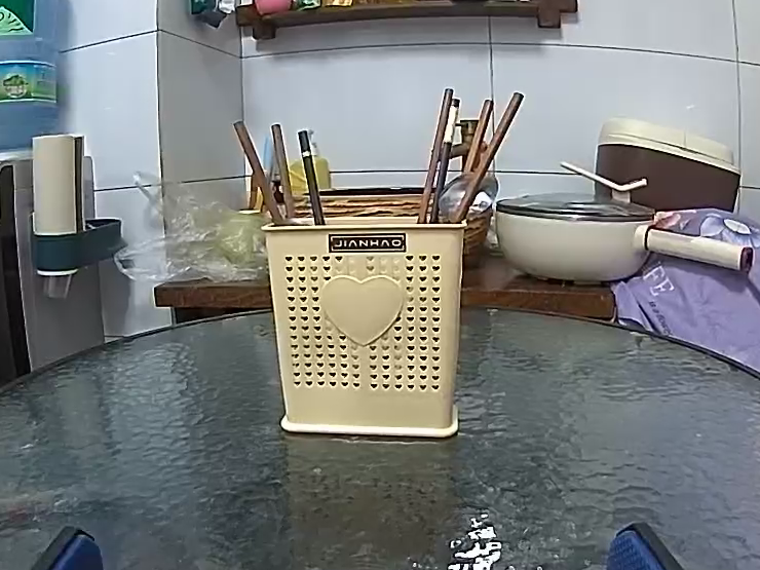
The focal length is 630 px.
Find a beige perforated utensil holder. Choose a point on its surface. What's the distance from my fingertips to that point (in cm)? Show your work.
Where the fingertips would meet: pixel (357, 521), depth ≈ 12.9 cm
Beige perforated utensil holder: pixel (367, 293), depth ≈ 43.8 cm
Forward = object depth − fingertip depth = 43.8 − 12.9 = 30.9 cm
Right of the fingertips ≈ 0.9 cm
Down from the fingertips ≈ -7.3 cm
Straight-line distance = √(forward² + right² + down²) = √(30.9² + 0.9² + (-7.3)²) = 31.8 cm
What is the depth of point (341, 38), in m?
1.355
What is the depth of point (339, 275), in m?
0.438
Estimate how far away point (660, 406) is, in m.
0.503
